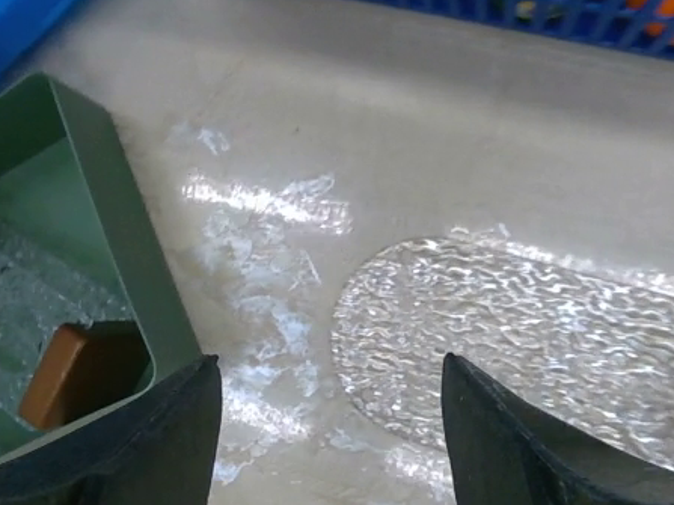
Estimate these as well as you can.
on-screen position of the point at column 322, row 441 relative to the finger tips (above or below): below
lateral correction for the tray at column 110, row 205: left
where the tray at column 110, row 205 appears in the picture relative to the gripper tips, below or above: above
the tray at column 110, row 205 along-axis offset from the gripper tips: 185 mm
